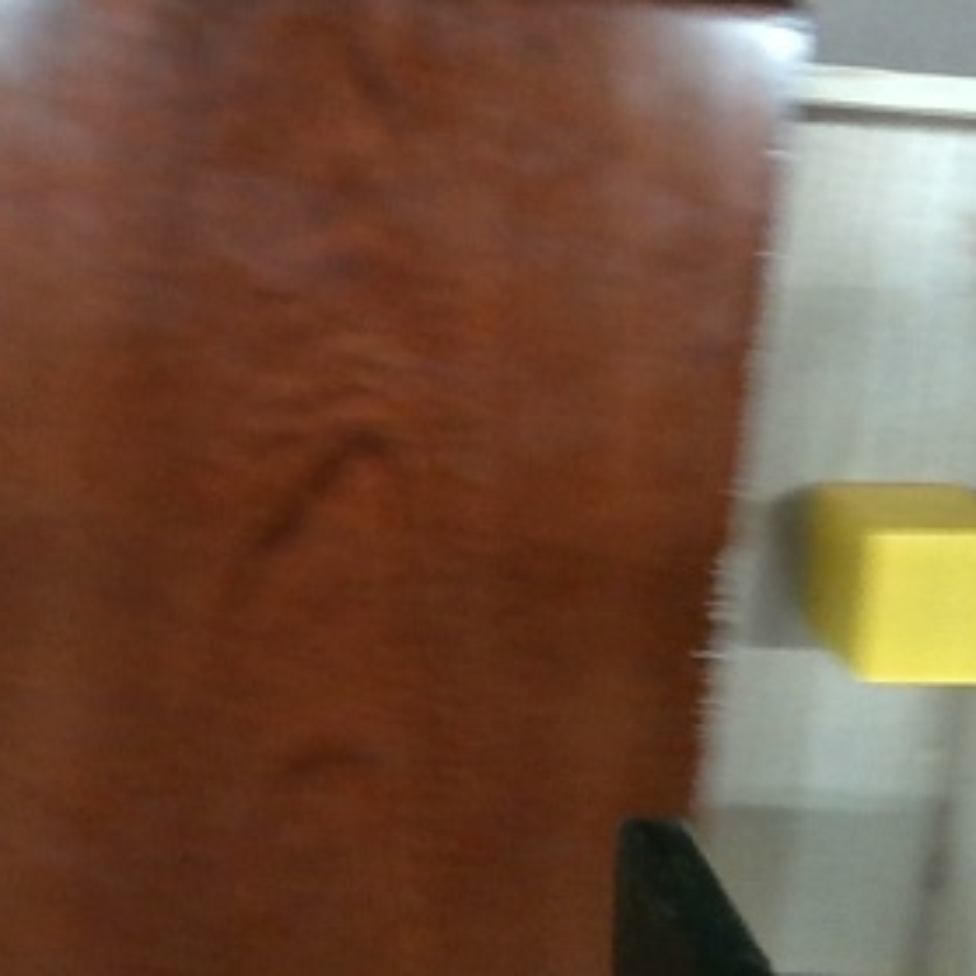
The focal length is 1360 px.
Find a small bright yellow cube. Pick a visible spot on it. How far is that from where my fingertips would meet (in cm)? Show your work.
Where the fingertips would meet: at (216, 887), depth ~ 16.4 cm
Small bright yellow cube: at (925, 578), depth ~ 40.3 cm
Ahead = object depth - fingertip depth = 40.3 - 16.4 = 23.9 cm
Right of the fingertips ~ 19.7 cm
Down from the fingertips ~ -0.1 cm
Straight-line distance = sqrt(ahead**2 + right**2 + down**2) = sqrt(23.9**2 + 19.7**2 + (-0.1)**2) = 31.0 cm
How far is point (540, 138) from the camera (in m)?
0.335
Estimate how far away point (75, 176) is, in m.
0.340
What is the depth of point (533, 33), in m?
0.329
